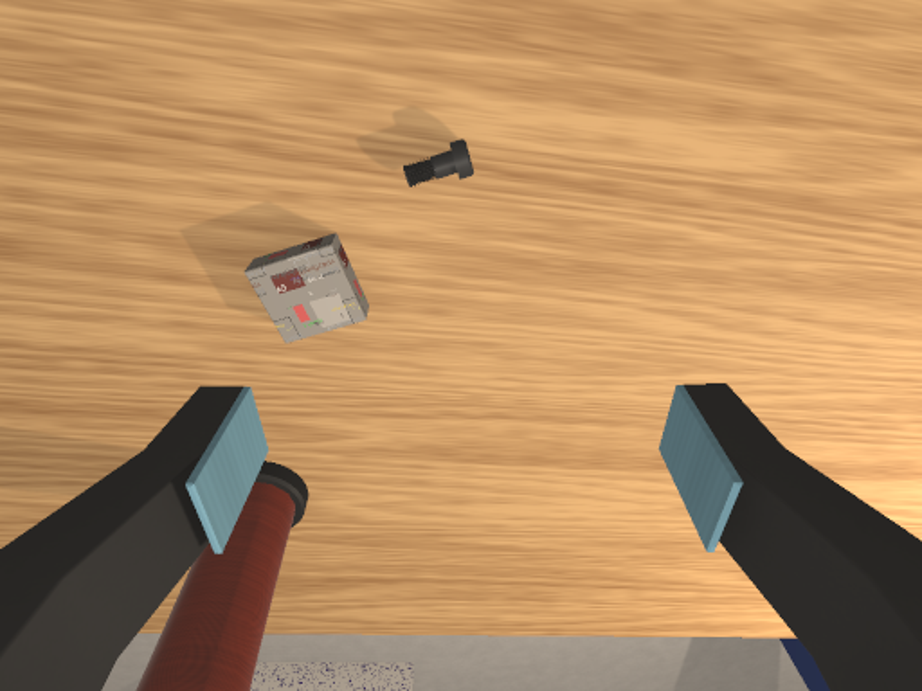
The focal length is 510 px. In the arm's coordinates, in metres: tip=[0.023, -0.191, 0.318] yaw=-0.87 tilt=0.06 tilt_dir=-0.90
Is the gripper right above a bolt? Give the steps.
Bolt: pixel (442, 164)
Where the gripper would land: (440, 159)
Gap right in the image ≈ 0.001 m
Gap up in the image ≈ -0.003 m
Image right, in the arm's axes = (cos(yaw), sin(yaw)) = (cos(-0.87), sin(-0.87)) = (0.645, -0.764)
Image up, in the arm's axes = (-sin(yaw), cos(yaw)) = (0.764, 0.645)
Move = gap right × image right + gap up × image up = 0.001 × (0.645, -0.764) + (-0.003) × (0.764, 0.645) = (-0.002, -0.003) m
Target = tip + move = (0.023, -0.191) + (-0.002, -0.003) = (0.021, -0.194) m
Distance to move = √((-0.002)² + (-0.003)²) = 0.004 m
Lined up (within 0.02 m)? 0.004 < 0.02, so yes
